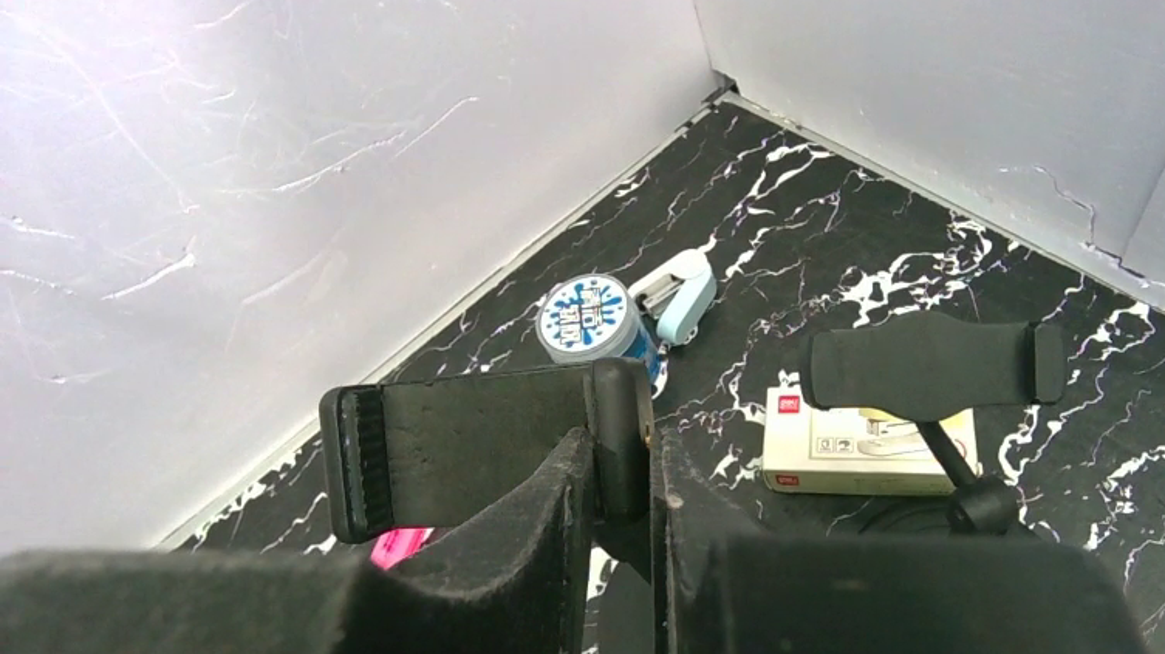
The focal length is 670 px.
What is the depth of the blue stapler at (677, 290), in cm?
49.5
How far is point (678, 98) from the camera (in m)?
0.65
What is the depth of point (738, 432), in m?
0.43
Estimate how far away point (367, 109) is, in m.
0.48
